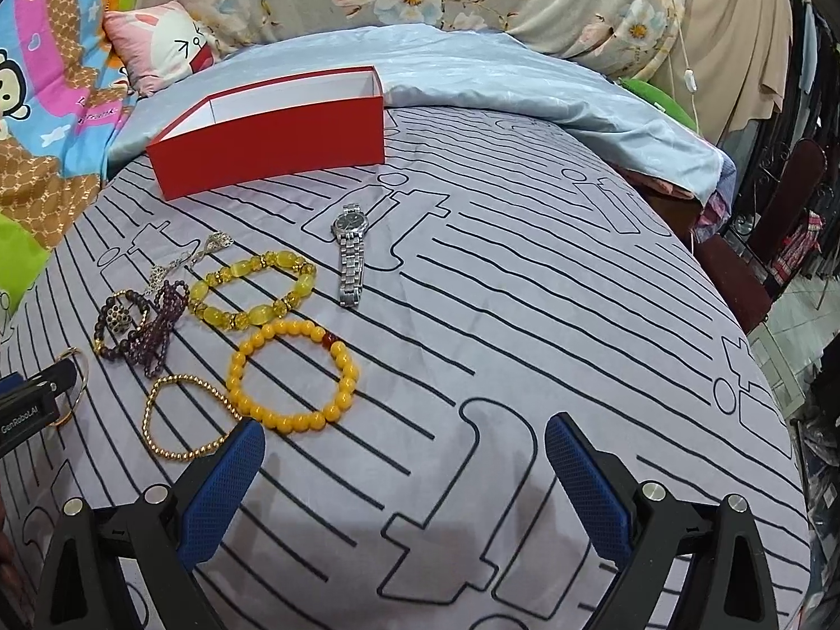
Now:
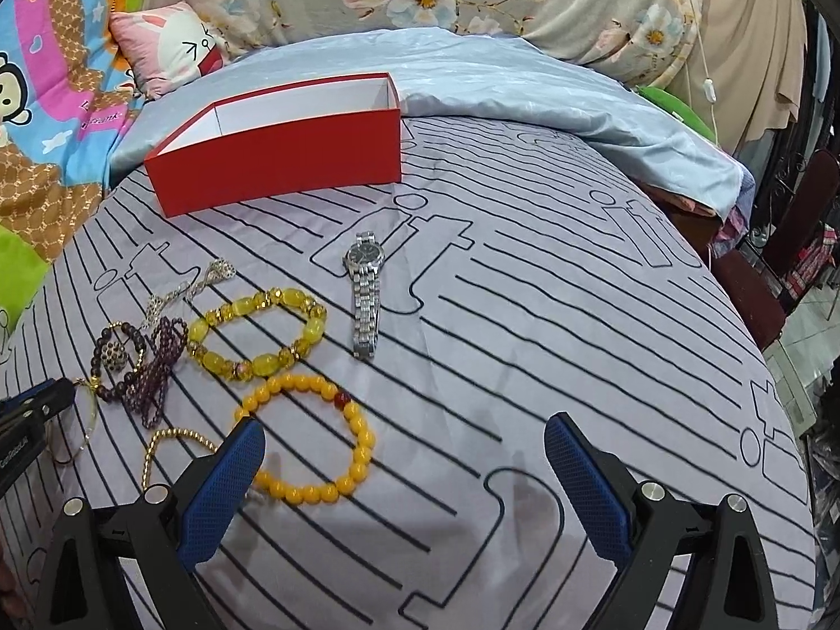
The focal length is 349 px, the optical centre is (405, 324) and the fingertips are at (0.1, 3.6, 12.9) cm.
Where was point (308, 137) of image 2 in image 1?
[298, 123]
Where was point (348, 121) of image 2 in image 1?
[335, 108]
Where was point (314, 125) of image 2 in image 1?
[303, 113]
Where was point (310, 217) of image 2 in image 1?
[301, 194]
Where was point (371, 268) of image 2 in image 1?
[356, 234]
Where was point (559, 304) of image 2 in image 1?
[529, 262]
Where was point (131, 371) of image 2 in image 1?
[135, 330]
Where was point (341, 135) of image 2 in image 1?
[328, 121]
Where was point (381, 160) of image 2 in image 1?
[366, 143]
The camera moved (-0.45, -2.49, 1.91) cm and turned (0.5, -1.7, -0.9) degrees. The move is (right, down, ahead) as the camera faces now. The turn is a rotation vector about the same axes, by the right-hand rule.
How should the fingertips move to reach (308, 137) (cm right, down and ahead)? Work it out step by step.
Same point in image 1: (298, 123)
Lens distortion: too large to triangulate
Depth by eye ≈ 23.2 cm
Right of the camera ≈ -7.5 cm
Down from the camera ≈ -14.4 cm
From the fingertips = (right, down, depth) − fingertips = (-7.5, -14.4, 23.2) − (0.1, 3.6, 12.9) = (-7.6, -18.0, 10.3) cm
Would the fingertips close on that exact spot? no
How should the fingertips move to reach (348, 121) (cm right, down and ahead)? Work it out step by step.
Same point in image 1: (335, 108)
Lens distortion: too large to triangulate
Depth by eye ≈ 22.7 cm
Right of the camera ≈ -4.3 cm
Down from the camera ≈ -15.2 cm
From the fingertips = (right, down, depth) − fingertips = (-4.3, -15.2, 22.7) − (0.1, 3.6, 12.9) = (-4.4, -18.8, 9.8) cm
Would the fingertips close on that exact spot? no
